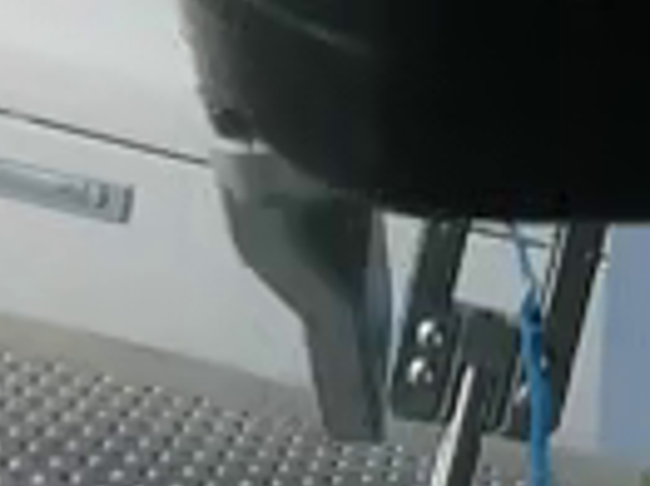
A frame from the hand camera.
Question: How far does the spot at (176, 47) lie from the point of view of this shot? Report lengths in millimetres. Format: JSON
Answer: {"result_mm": 1376}

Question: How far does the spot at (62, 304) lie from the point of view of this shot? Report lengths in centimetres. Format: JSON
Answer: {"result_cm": 115.4}

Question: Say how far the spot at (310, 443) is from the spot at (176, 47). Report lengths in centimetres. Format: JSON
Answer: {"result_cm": 82.7}

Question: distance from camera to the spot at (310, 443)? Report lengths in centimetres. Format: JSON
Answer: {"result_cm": 59.7}

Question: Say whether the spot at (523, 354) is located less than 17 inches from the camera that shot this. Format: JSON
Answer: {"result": true}

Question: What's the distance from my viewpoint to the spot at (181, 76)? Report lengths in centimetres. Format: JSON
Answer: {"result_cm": 138.0}

